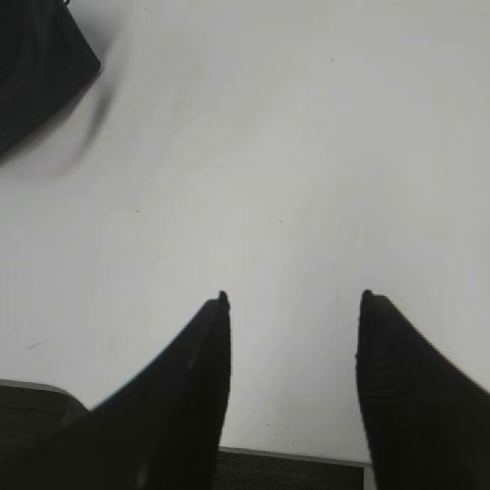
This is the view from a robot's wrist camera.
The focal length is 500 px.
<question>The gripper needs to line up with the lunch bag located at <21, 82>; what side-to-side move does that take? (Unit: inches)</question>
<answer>7.7 inches to the left</answer>
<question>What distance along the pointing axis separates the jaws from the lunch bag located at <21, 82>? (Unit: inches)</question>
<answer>11.3 inches</answer>
